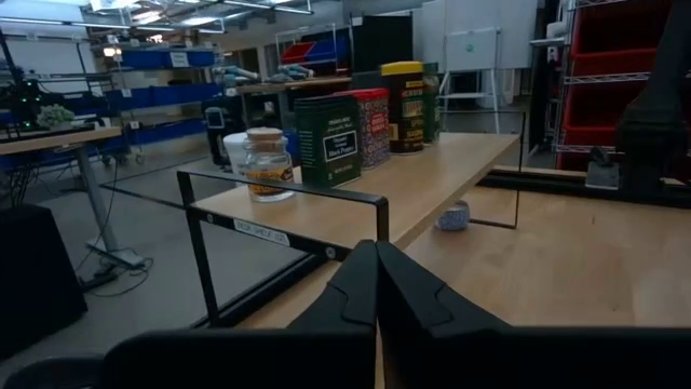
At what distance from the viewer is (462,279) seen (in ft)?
1.41

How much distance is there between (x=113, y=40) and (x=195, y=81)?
46.02 inches

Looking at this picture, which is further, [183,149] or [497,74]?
[183,149]

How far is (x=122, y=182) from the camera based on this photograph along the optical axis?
13.731 ft

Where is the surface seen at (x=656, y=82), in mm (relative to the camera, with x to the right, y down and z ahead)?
(515, -191, 575)

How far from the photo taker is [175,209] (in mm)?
3103

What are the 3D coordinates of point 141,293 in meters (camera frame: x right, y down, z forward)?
(-1.105, 0.514, 1.859)

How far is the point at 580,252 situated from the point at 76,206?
4154mm

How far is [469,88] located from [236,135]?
3356 mm

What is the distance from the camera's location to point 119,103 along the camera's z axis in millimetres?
4797

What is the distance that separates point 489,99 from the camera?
4695 millimetres

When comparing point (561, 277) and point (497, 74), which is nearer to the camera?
point (561, 277)

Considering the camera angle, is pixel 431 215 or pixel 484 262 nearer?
pixel 431 215

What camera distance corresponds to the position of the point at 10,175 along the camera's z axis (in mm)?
1858

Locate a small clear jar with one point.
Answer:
[268,163]

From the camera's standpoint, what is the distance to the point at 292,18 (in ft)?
18.58

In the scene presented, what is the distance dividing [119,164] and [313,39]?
10.976 ft

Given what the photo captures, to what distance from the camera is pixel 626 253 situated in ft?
1.49
